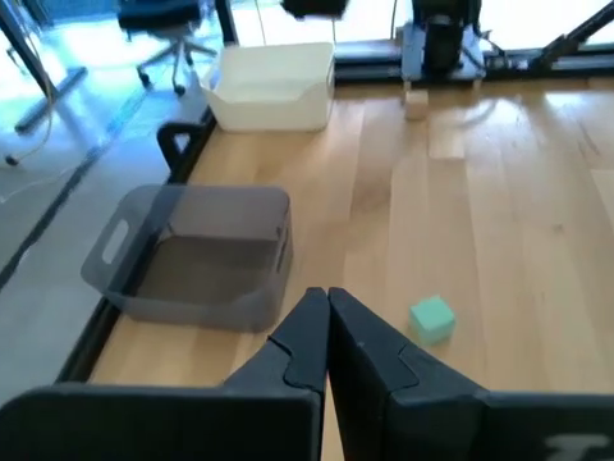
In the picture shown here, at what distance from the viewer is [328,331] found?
81 millimetres

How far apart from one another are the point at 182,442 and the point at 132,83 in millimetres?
3336

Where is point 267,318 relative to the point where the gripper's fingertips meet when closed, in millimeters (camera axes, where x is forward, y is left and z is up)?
(309, 45, -68)

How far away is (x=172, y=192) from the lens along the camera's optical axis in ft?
1.57

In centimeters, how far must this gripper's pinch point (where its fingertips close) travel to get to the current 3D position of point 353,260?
37.0

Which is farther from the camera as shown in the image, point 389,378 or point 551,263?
point 551,263

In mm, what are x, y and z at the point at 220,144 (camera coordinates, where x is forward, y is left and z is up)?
(666, 140, 139)

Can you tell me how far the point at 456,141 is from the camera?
1.940 feet

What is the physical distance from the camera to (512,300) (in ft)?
1.37

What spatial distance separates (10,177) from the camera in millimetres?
2356

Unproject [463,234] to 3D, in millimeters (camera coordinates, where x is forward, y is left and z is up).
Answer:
(480, -178, -5)

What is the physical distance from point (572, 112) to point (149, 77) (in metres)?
2.95

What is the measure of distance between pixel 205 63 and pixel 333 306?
10.383 feet

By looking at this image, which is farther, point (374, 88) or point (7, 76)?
point (7, 76)

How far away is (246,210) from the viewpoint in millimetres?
479

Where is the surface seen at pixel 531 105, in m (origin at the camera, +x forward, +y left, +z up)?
(0.623, -0.330, 0.184)

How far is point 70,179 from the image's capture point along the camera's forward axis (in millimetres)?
2241

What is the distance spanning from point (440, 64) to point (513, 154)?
203 mm

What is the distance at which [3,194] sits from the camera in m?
2.25

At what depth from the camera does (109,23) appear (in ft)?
12.48

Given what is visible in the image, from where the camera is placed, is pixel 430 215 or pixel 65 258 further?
pixel 65 258

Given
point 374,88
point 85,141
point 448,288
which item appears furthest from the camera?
point 85,141

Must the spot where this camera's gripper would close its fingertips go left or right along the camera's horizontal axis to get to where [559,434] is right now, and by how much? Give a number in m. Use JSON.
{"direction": "right", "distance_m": 0.017}

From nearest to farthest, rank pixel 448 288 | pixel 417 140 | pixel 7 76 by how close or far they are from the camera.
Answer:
pixel 448 288, pixel 417 140, pixel 7 76

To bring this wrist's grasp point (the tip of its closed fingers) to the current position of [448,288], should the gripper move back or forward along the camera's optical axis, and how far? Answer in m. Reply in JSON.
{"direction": "forward", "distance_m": 0.326}

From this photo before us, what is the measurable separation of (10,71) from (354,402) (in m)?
4.52

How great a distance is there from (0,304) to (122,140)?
1159 mm
